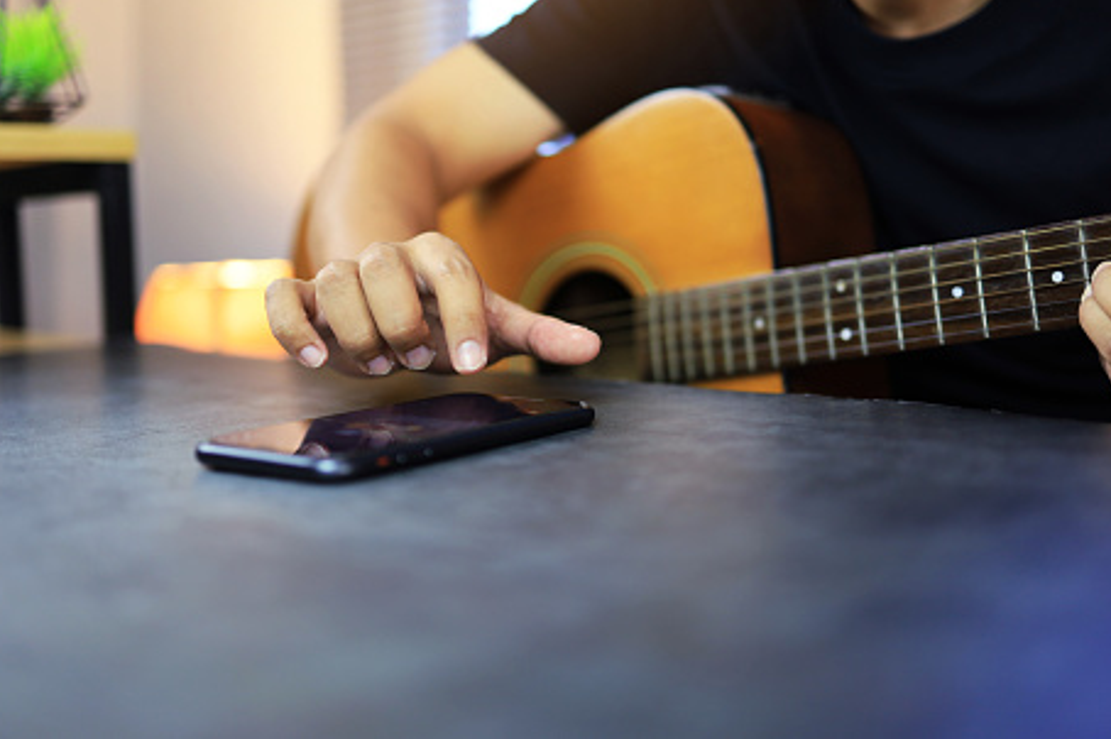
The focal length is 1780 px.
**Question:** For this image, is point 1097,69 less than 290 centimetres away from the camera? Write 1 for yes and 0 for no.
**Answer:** 1

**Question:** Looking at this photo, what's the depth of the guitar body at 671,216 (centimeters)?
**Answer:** The guitar body at 671,216 sits about 130.3 centimetres away.

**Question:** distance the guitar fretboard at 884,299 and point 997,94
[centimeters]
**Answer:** I get 20.4 centimetres.

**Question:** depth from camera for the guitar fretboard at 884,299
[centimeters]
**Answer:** Its depth is about 109.4 centimetres.

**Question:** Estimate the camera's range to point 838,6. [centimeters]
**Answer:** About 130.6 centimetres.

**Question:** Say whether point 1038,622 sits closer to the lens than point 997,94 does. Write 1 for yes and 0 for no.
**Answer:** 1

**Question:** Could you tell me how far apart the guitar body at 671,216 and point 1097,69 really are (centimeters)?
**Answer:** Roughly 31.5 centimetres in a straight line.

